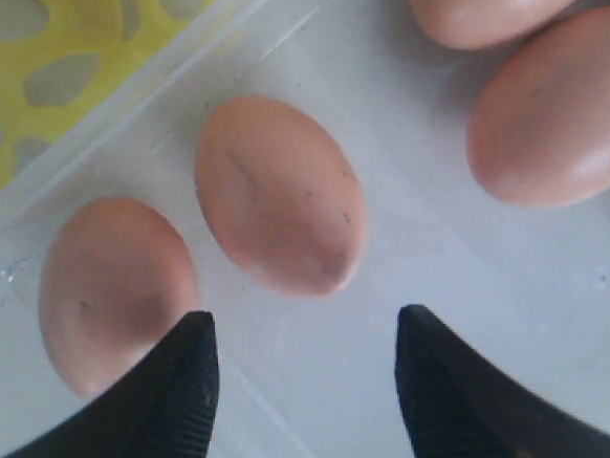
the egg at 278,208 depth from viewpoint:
12.8 cm.
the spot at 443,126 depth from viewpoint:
16.6 cm.
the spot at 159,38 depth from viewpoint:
15.5 cm.
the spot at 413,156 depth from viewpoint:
16.7 cm.
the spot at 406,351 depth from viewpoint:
11.1 cm.
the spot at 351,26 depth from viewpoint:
15.8 cm.
